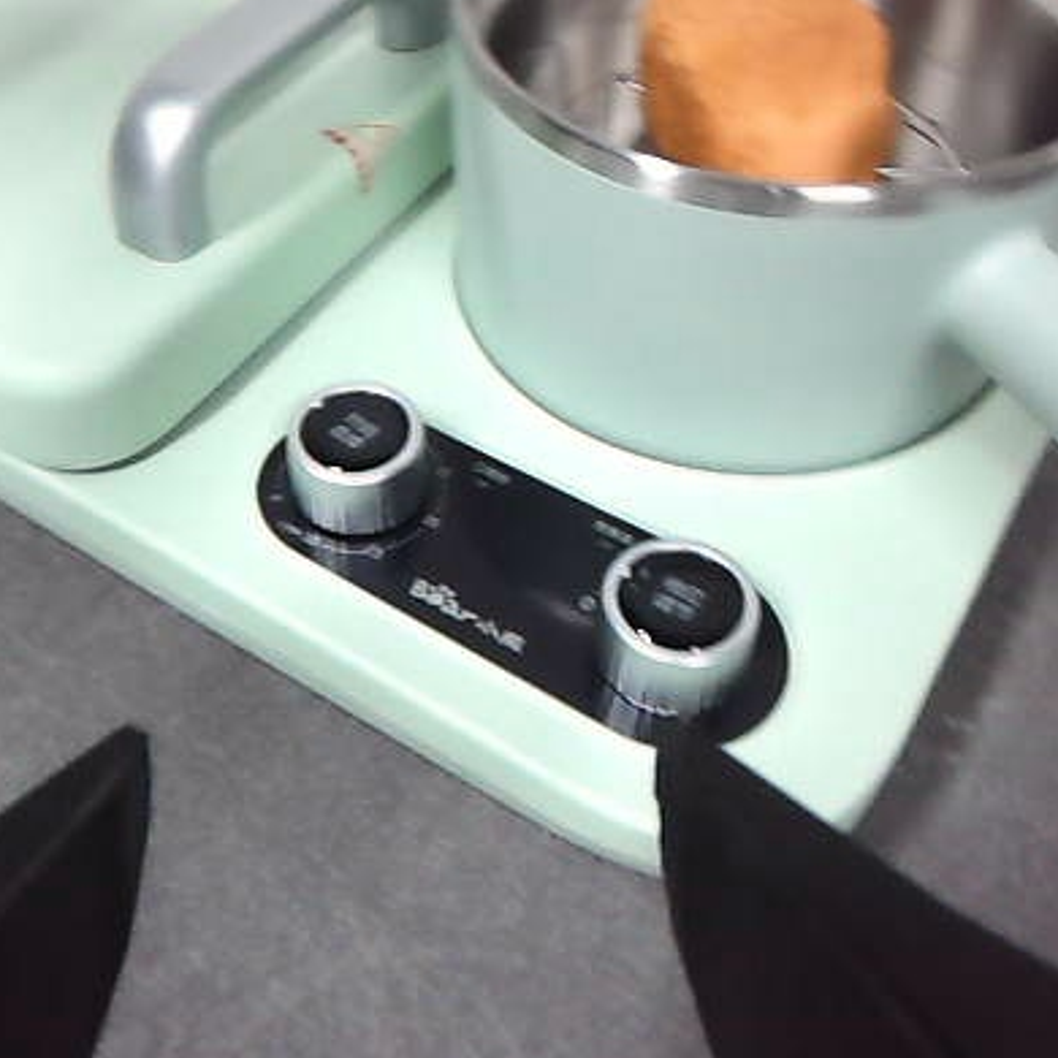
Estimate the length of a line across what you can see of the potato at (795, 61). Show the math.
True size ≈ 5.7 cm
Endpoints: (638, 61), (888, 61)
Size in pixels = 888 - 638 = 250 px
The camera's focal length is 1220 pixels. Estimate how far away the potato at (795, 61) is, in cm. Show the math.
Distance from the camera = focal length * true size / size in pixels = 1220 * 5.7 / 250 = 27.8 cm
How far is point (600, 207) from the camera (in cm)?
25.8
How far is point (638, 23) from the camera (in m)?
0.32
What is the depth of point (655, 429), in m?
0.30
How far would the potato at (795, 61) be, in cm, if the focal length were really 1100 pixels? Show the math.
Distance from the camera = focal length * true size / size in pixels = 1100 * 5.7 / 250 = 25.1 cm
